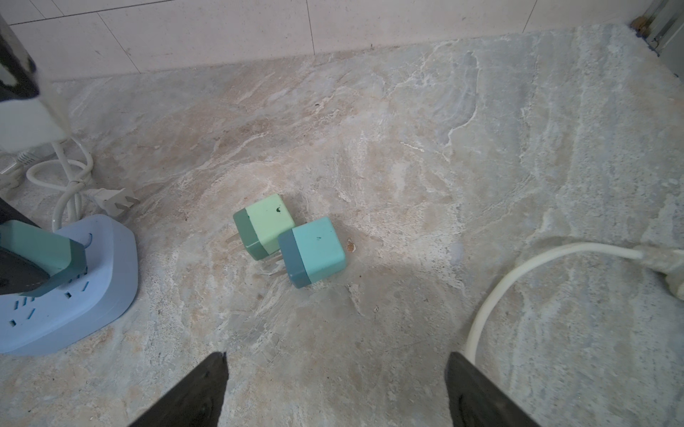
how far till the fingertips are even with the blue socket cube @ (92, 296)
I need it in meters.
0.087 m along the approach axis.
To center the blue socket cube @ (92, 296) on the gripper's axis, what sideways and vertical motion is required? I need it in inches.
You'd move 7.3 in to the left and 1.6 in down.
